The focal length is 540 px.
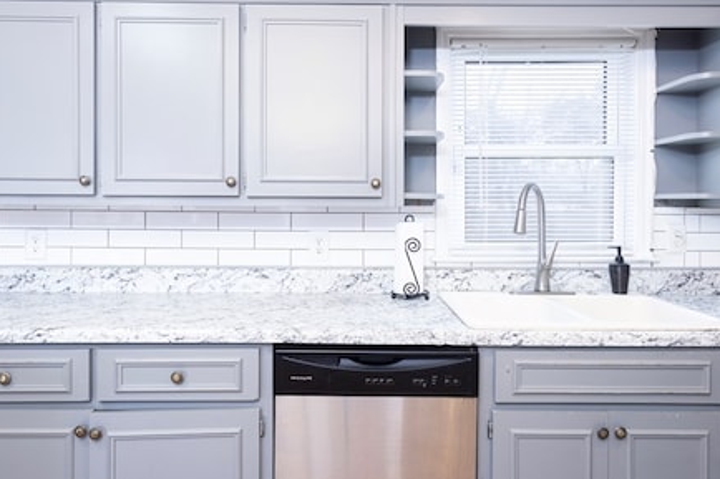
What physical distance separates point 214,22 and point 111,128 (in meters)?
0.51

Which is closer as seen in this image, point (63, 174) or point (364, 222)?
point (63, 174)

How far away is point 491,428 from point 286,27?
1444 mm

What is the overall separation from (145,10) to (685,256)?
89.6 inches

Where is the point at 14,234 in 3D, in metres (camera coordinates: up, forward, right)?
(0.02, 2.16, -1.38)

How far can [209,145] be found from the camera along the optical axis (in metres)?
1.85

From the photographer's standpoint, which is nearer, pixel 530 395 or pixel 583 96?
pixel 530 395

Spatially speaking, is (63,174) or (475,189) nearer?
(63,174)

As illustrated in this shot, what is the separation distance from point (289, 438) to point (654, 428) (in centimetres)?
106

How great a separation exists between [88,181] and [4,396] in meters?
0.71

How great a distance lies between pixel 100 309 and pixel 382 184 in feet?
3.45

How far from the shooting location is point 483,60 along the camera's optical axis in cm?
220

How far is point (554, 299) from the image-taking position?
2.11 m

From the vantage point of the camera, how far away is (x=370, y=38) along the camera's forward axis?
183 cm

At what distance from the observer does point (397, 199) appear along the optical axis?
6.19 feet

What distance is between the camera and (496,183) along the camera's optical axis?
2.25 meters

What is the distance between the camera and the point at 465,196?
2.25 meters

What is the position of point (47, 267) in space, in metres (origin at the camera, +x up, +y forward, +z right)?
(-0.11, 2.15, -1.24)

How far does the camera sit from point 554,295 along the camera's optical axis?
83.6 inches

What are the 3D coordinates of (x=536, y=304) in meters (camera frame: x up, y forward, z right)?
(-0.24, 2.08, 0.67)

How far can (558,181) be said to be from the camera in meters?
2.25
